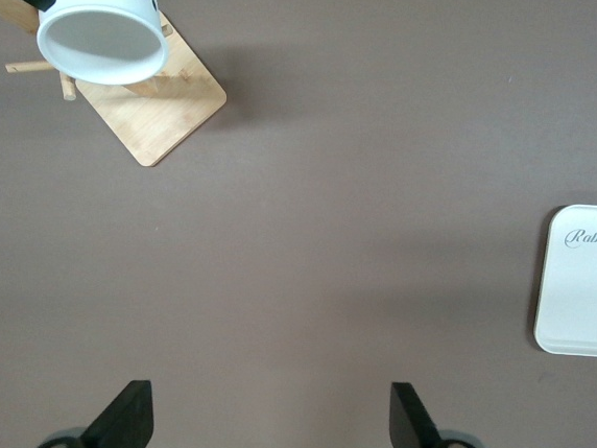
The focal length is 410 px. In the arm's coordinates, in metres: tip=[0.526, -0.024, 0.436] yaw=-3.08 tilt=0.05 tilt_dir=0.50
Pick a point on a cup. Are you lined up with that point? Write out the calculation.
Cup: pixel (103, 40)
Spot straight below the gripper: (303, 260)
Gap right in the picture ≈ -0.149 m
Gap up in the picture ≈ 0.216 m
Picture right, in the arm's axes = (cos(yaw), sin(yaw)) = (cos(-3.08), sin(-3.08)) = (-0.998, -0.062)
Picture up, in the arm's axes = (-sin(yaw), cos(yaw)) = (0.062, -0.998)
Move = gap right × picture right + gap up × picture up = -0.149 × (-0.998, -0.062) + 0.216 × (0.062, -0.998) = (0.162, -0.206) m
Goal = tip + move = (0.526, -0.024) + (0.162, -0.206) = (0.688, -0.230) m
Distance to move = √(0.162² + (-0.206)²) = 0.262 m
Lined up (within 0.02 m)? 0.262 ≥ 0.02, so no
